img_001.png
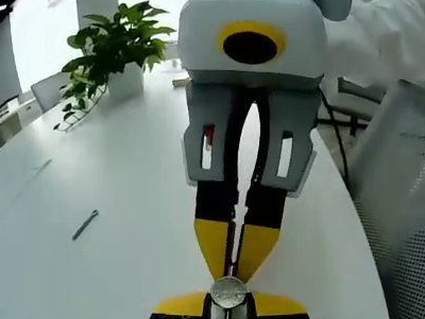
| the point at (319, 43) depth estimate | 0.08 m |
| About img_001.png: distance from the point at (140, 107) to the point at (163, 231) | 0.48 m |
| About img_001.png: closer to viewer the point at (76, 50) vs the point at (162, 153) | the point at (162, 153) |
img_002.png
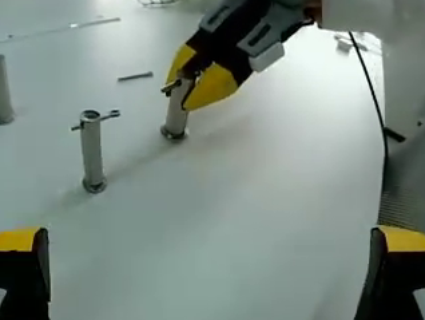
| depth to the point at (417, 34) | 0.22 m |
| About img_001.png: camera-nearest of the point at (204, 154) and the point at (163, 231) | the point at (204, 154) |
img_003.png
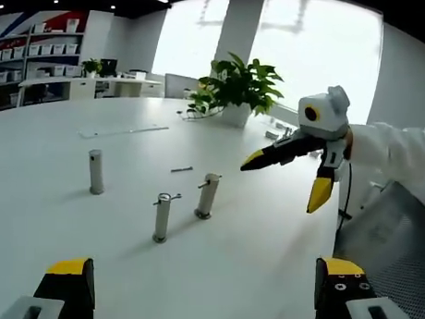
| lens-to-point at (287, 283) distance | 0.19 m |
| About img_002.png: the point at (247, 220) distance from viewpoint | 0.21 m |
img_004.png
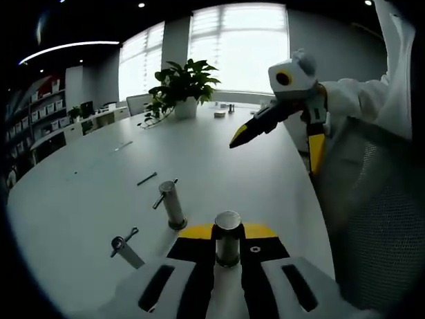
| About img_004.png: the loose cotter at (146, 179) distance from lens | 0.27 m |
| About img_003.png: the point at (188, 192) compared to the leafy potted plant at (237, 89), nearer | the point at (188, 192) |
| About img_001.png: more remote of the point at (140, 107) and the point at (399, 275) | the point at (140, 107) |
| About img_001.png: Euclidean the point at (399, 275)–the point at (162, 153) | 0.38 m |
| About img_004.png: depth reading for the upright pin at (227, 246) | 0.11 m |
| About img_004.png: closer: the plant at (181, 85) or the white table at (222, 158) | the white table |
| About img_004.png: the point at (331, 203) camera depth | 0.19 m |
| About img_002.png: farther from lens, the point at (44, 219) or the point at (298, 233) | the point at (298, 233) |
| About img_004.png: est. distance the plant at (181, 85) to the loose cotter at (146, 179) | 0.63 m |
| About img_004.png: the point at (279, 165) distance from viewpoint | 0.32 m |
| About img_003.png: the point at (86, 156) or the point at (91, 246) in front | the point at (91, 246) |
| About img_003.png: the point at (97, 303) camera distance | 0.12 m |
